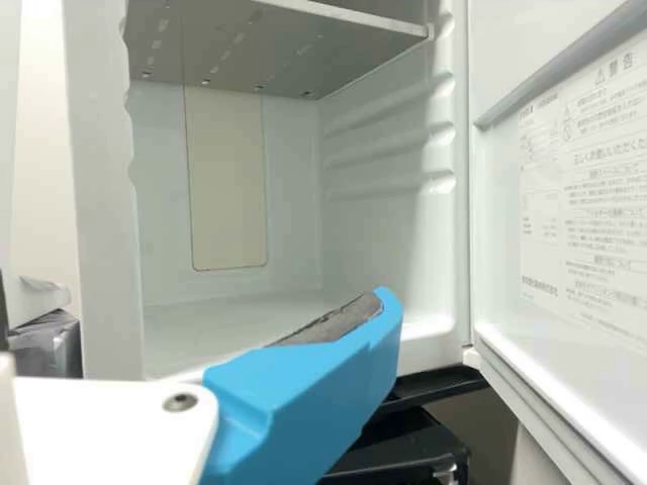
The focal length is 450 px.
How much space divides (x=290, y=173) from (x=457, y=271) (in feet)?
0.981

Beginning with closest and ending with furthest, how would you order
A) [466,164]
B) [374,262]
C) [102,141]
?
1. [102,141]
2. [466,164]
3. [374,262]

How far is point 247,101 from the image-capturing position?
0.597 m

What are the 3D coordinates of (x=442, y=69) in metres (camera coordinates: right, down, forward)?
(0.108, -0.158, 0.418)

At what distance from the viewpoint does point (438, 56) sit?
42.3cm

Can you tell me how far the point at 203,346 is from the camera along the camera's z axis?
38.6 cm

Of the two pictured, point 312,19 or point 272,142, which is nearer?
point 312,19

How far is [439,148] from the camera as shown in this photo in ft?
1.416

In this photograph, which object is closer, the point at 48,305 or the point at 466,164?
the point at 48,305

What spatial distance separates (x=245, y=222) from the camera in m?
0.610

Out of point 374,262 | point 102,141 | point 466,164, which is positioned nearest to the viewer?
point 102,141

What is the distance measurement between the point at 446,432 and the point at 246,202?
14.85 inches

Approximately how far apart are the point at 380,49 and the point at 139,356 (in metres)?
0.361

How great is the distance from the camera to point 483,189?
15.74 inches

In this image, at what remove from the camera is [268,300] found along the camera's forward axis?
0.578 metres

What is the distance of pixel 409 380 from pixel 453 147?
0.213m

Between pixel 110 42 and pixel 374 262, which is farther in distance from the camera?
pixel 374 262

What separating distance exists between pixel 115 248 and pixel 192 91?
339 millimetres

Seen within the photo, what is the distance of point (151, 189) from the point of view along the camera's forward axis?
546 millimetres

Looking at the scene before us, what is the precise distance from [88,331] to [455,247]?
0.995 ft

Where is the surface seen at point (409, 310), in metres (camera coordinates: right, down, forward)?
(0.091, 0.072, 0.478)

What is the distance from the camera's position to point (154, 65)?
491 millimetres

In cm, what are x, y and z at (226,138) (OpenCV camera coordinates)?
(-12.5, -13.3, 58.9)
